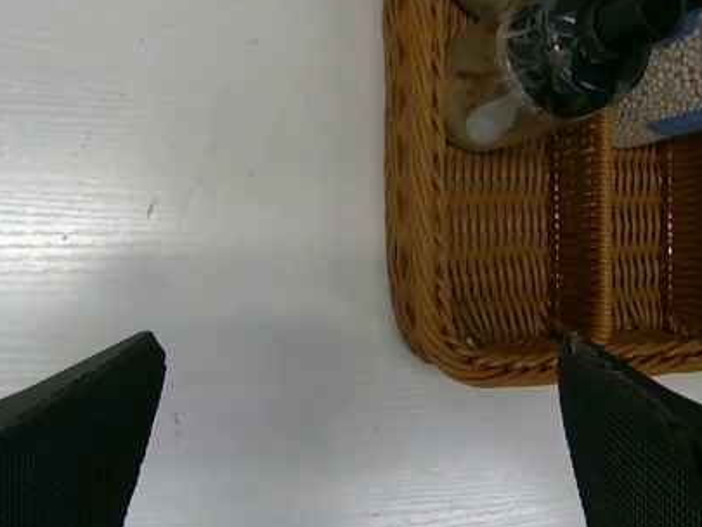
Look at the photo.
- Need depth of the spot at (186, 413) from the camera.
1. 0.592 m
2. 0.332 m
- 2
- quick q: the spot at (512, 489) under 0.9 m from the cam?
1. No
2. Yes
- 2
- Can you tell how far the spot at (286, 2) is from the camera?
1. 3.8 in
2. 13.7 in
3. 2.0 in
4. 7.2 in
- 2
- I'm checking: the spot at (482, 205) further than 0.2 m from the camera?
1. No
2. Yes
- 2
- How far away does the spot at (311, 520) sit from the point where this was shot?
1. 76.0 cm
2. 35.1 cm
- 2
